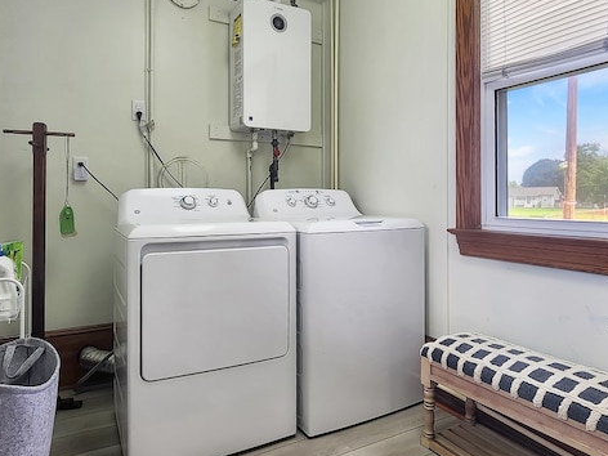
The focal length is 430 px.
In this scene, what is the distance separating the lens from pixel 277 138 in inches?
103

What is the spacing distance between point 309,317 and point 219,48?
1.69 metres

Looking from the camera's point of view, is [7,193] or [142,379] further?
[7,193]

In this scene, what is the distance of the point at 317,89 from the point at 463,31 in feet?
3.93

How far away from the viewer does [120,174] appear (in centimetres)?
231

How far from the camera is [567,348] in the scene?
1568 mm

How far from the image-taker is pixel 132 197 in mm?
1936

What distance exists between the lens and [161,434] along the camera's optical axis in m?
1.58

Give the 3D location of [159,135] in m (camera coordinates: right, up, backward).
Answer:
(-0.81, 0.52, -2.38)

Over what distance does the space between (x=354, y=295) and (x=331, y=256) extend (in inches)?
8.3

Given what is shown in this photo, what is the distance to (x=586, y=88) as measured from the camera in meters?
1.52

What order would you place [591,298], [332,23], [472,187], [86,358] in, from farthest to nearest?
[332,23] > [86,358] > [472,187] > [591,298]

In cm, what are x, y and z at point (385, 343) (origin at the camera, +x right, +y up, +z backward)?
(38, -52, -197)

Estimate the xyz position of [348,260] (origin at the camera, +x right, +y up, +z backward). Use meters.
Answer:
(0.19, -0.14, -1.85)

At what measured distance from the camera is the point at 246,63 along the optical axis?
2319mm

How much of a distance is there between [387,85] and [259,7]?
2.74 ft

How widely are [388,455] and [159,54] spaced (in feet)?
7.43

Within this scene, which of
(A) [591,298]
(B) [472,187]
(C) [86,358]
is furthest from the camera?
(C) [86,358]

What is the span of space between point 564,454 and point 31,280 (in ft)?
7.27

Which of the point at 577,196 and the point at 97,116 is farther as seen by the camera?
the point at 97,116

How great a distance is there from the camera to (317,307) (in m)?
1.80

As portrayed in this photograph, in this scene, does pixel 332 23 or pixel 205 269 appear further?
pixel 332 23

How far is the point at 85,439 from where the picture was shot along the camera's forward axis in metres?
1.83
